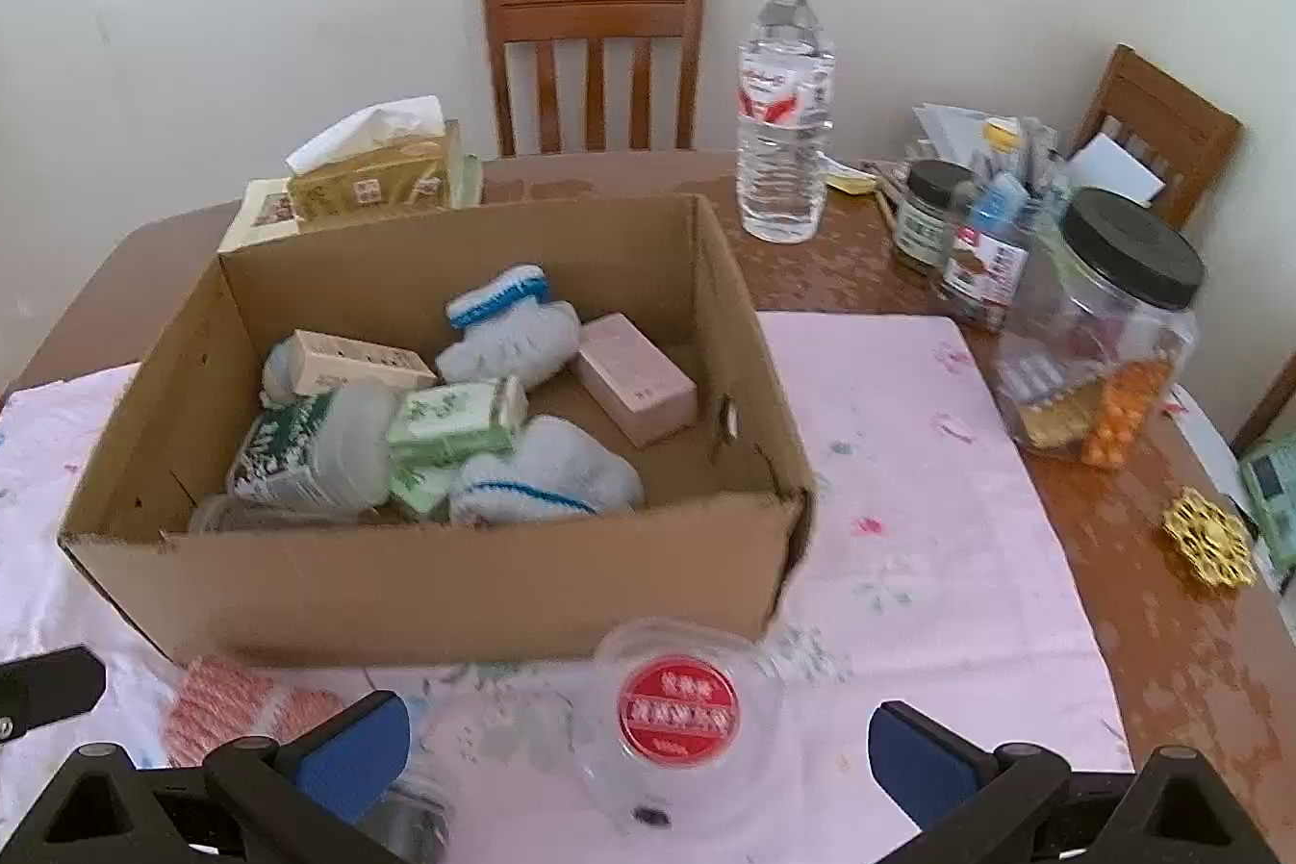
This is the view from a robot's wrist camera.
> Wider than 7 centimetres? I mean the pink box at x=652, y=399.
No
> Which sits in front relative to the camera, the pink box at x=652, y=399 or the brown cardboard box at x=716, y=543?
The brown cardboard box
